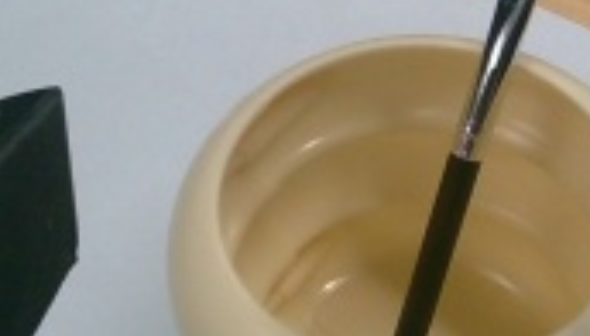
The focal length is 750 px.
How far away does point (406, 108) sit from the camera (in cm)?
18.3

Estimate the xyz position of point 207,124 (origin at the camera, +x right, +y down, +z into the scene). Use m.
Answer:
(-0.035, -0.018, 0.301)

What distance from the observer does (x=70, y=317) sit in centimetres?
25.3

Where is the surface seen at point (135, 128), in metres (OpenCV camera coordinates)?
(-0.064, -0.017, 0.304)

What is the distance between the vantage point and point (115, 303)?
254 mm

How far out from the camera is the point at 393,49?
172mm

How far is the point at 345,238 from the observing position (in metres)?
0.209

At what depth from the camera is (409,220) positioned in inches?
8.16

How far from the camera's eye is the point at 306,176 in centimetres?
18.8

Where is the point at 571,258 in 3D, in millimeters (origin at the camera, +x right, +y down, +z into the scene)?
(66, 21, 179)

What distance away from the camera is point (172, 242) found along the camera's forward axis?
151 mm

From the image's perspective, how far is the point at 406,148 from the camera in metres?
0.191

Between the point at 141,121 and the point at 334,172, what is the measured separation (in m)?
0.137

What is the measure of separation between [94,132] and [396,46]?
6.75 inches
